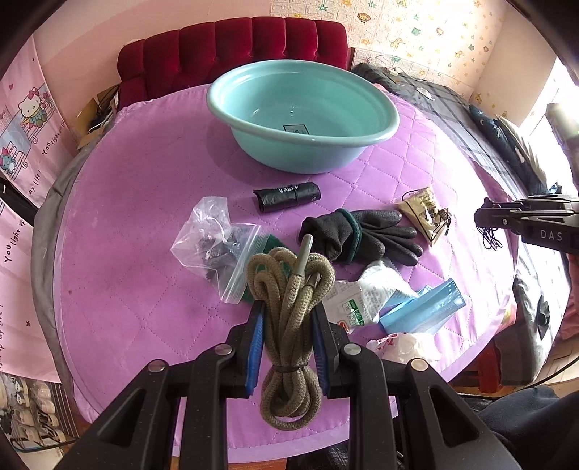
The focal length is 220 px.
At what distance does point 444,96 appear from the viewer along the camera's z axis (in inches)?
41.54

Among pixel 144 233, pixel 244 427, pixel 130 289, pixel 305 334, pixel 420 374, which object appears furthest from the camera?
pixel 144 233

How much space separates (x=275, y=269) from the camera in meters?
0.114

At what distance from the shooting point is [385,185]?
303 millimetres

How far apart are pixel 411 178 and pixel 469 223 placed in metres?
0.131

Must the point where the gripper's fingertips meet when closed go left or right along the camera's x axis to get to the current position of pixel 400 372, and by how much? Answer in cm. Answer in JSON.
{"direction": "right", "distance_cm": 4.3}

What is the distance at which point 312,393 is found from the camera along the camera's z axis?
9.2cm

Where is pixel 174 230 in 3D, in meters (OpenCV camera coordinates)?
(-0.136, -0.024, 0.249)

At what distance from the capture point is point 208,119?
34.3cm

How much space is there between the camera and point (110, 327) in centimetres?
19.1

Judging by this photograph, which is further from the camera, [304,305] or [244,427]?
[244,427]

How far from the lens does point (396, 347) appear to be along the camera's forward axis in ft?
0.589

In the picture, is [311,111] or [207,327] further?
[311,111]

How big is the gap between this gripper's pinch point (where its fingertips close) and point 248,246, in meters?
0.123

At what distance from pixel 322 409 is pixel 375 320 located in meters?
0.107

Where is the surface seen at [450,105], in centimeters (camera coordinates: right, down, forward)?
(120.9, -106.5, 102.1)

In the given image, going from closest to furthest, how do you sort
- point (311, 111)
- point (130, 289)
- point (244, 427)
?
1. point (244, 427)
2. point (130, 289)
3. point (311, 111)

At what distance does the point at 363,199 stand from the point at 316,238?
0.381ft

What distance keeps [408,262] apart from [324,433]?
215 millimetres

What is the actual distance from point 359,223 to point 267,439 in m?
0.249

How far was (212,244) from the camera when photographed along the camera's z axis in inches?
7.52

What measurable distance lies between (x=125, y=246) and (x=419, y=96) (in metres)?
1.525

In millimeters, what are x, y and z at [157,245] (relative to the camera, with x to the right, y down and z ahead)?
(-156, -6, 239)

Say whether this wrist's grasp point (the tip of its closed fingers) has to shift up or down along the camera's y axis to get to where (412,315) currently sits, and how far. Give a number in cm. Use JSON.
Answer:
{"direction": "down", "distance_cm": 3.2}

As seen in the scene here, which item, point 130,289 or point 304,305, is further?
point 130,289

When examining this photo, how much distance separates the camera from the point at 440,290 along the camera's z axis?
0.588 feet

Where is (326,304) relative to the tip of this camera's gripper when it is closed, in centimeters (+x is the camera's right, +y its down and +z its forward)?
(4.0, 1.8, 8.0)
